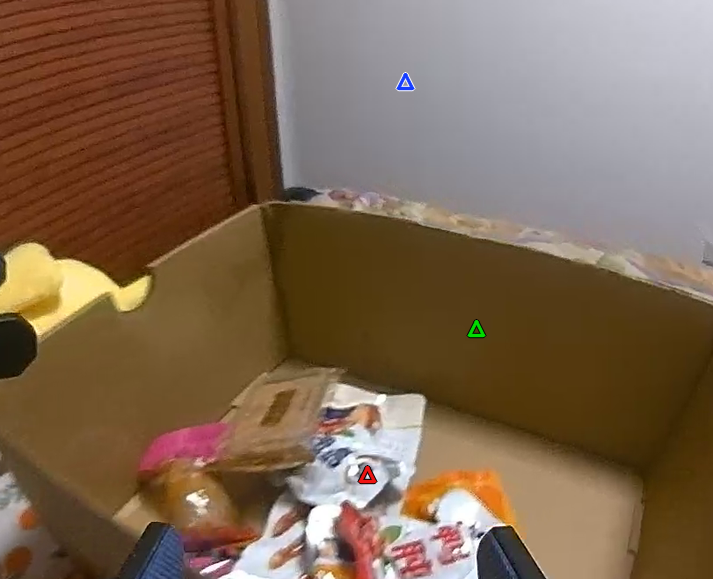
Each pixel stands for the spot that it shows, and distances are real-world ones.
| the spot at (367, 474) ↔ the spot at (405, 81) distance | 75.7 inches. |
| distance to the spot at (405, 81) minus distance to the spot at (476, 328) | 64.4 inches. |
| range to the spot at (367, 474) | 10.3 inches. |
